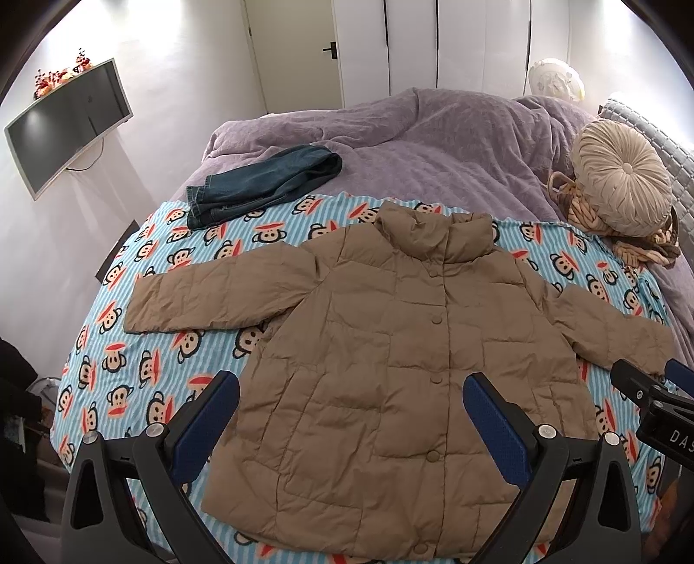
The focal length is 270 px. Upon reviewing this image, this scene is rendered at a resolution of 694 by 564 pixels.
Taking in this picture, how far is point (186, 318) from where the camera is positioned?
0.43 m

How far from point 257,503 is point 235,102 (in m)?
2.79

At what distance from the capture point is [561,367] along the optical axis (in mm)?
314

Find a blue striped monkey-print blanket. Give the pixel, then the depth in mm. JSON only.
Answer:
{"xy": [129, 347], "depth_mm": 414}

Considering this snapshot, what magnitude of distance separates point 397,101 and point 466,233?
75.3 centimetres

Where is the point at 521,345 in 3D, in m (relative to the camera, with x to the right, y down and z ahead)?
(0.268, 0.078, 0.351)

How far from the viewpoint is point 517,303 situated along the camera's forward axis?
405 millimetres

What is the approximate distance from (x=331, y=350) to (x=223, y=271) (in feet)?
0.91

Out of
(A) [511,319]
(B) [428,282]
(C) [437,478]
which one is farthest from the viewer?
(B) [428,282]

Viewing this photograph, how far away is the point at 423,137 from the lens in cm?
82.1

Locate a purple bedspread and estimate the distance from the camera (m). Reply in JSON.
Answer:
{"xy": [412, 139], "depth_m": 0.844}

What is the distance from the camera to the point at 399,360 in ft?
1.17

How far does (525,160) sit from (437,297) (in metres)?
0.66

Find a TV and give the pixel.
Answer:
[65, 129]

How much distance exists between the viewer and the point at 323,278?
0.45 meters

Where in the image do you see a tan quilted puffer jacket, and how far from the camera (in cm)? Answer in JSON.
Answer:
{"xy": [390, 355], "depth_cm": 36.3}

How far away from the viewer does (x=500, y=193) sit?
643mm

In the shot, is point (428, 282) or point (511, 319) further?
point (428, 282)

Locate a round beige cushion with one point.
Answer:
[620, 182]

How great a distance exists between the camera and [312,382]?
13.55 inches

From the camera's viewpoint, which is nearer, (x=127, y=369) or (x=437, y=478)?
(x=437, y=478)

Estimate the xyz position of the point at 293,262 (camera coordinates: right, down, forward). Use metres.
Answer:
(-0.098, -0.058, 0.461)
